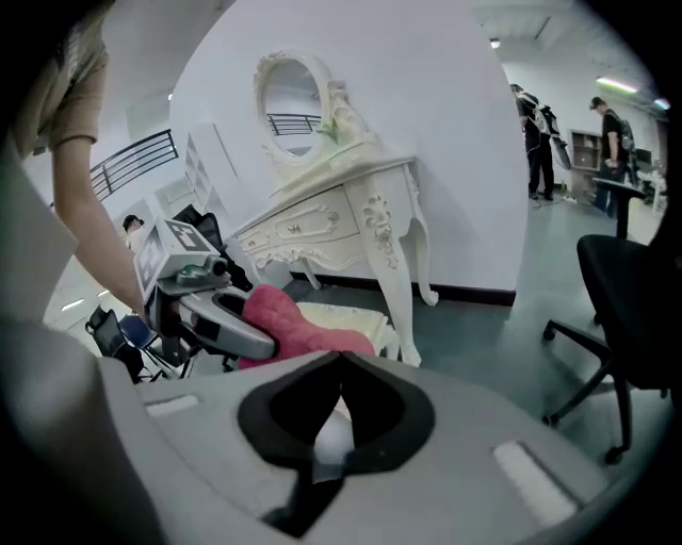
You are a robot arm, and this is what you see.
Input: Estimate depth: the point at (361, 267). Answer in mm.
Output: 1110 mm
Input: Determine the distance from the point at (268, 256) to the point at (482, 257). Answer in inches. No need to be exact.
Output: 41 in
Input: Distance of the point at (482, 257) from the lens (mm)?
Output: 608 mm
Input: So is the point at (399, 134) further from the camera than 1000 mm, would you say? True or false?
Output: False
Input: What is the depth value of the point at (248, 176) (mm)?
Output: 1207 mm
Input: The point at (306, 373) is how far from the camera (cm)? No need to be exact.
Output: 8 cm
